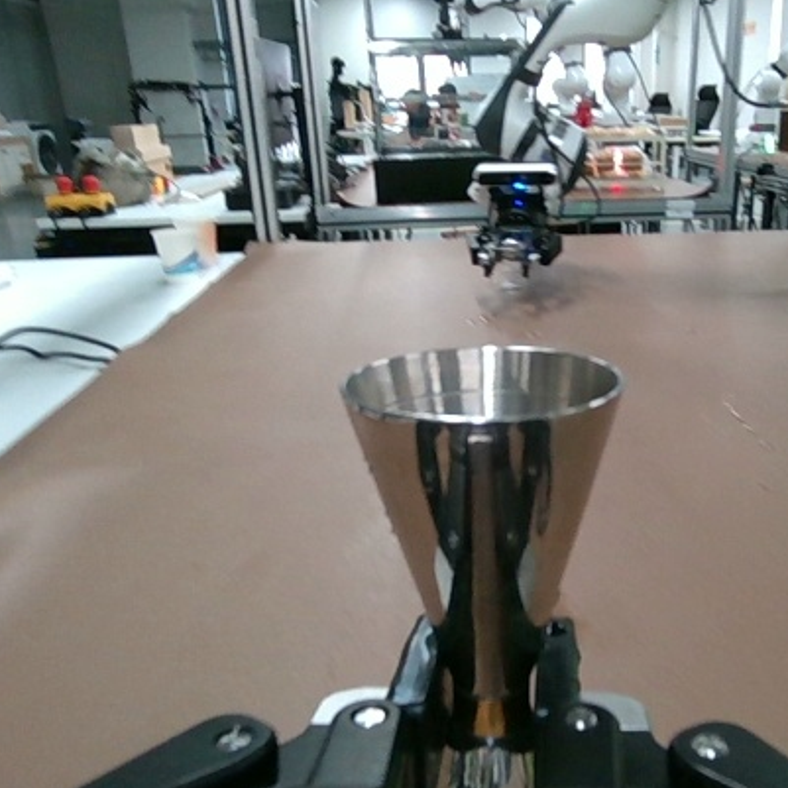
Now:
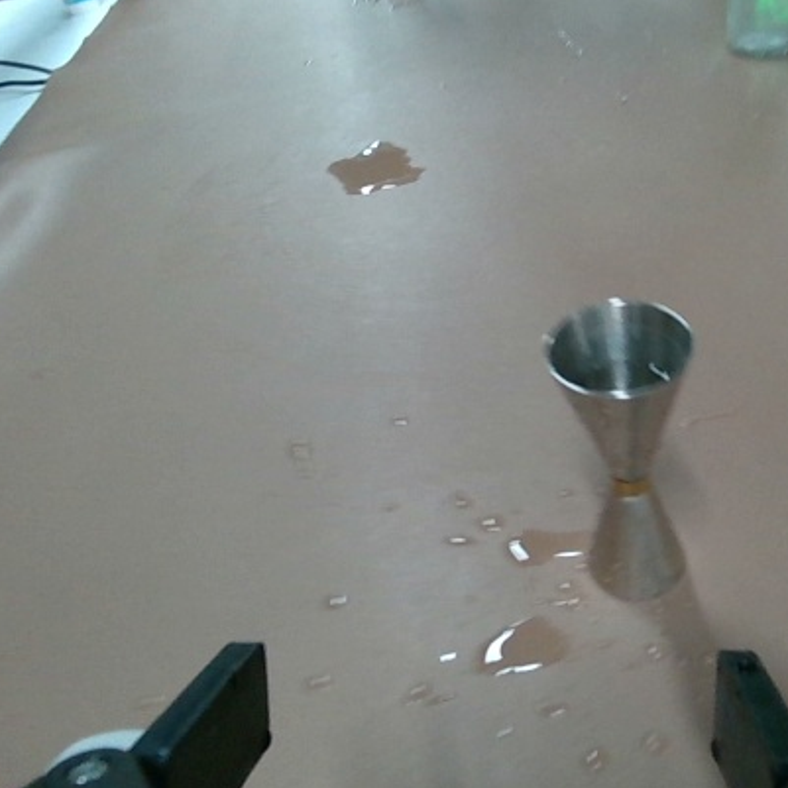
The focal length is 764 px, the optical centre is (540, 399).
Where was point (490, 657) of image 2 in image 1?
out of view
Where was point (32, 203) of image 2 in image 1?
[11, 552]
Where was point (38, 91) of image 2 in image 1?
[96, 369]
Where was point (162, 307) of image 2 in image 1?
out of view
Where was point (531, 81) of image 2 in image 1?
[716, 480]
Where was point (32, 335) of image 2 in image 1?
out of view
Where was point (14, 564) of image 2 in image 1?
out of view
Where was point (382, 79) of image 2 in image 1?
hidden
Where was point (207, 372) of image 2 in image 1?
out of view
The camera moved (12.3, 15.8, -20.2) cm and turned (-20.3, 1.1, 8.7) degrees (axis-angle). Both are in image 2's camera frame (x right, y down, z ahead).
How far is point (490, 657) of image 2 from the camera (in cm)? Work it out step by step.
Same point in image 1: out of view, so can't triangulate
Estimated depth ~ 30.1 cm
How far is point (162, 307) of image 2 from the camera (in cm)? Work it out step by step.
Same point in image 1: out of view, so can't triangulate
Estimated depth ~ 53.0 cm
